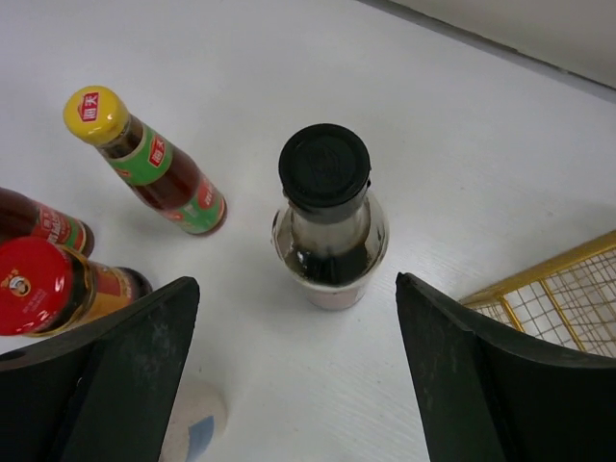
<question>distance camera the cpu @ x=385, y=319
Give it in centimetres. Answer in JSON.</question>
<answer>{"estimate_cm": null}</answer>
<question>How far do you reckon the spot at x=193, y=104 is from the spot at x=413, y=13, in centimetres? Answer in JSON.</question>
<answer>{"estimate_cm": 27.6}</answer>
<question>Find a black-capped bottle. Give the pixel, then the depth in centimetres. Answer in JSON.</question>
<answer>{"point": [324, 231], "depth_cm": 15.4}</answer>
